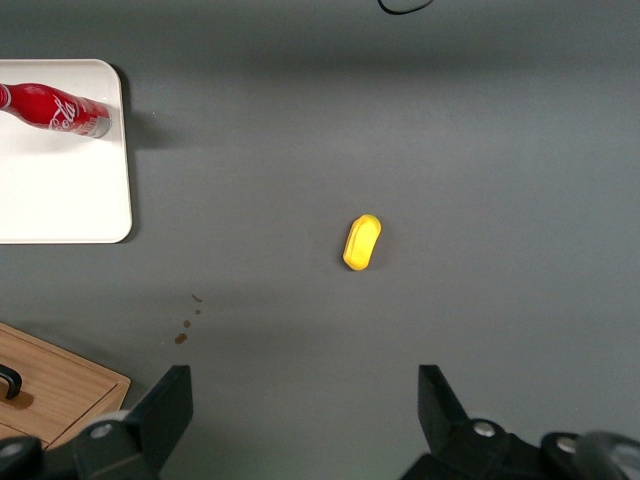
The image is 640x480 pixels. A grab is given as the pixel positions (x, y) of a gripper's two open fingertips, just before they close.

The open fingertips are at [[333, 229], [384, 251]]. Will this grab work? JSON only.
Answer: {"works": true}

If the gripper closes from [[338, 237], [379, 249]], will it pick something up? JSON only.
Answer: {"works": true}

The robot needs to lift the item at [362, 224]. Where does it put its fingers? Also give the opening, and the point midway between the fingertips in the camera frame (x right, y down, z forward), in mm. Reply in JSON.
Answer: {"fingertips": [[341, 233], [377, 246]], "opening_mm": 58, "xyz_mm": [52, 0, 578]}

